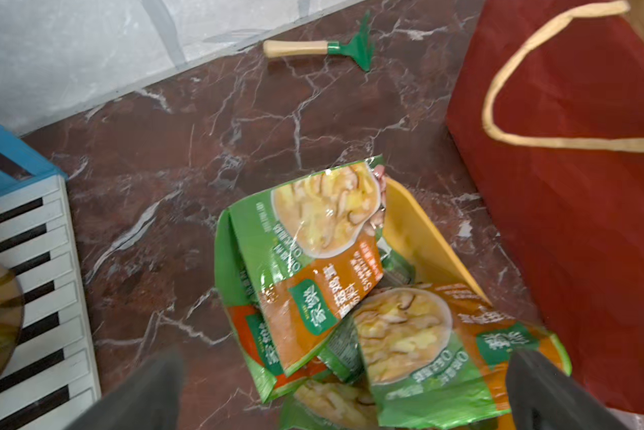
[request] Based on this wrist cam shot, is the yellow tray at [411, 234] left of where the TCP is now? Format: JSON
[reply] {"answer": false}
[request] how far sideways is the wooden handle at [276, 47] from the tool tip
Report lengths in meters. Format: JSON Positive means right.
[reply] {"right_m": -0.092}
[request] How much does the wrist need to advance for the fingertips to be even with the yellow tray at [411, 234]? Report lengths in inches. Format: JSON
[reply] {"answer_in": 8.8}
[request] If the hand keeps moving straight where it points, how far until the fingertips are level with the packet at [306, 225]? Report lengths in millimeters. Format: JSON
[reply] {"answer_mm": 161}
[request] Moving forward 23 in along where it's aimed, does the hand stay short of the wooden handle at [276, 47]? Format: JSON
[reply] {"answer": false}
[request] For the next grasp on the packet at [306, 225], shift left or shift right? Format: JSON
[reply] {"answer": "left"}
